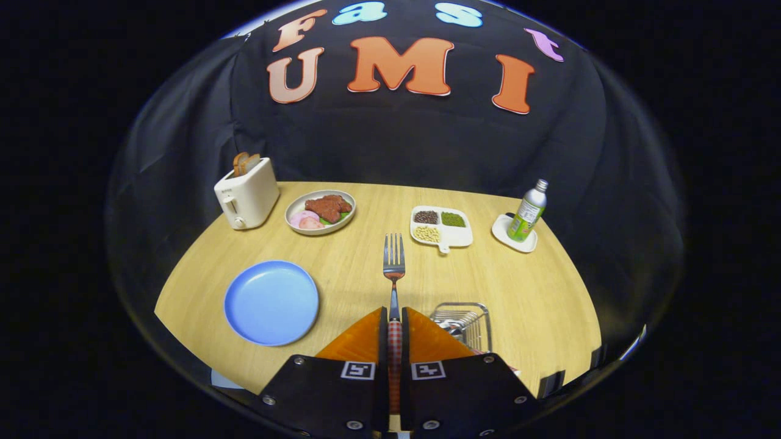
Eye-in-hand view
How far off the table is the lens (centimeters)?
about 32.5 cm

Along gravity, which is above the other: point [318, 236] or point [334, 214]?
point [334, 214]

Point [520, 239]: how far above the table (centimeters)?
about 1.6 cm

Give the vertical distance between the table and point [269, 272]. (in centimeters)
about 1.7 cm

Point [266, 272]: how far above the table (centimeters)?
about 1.9 cm

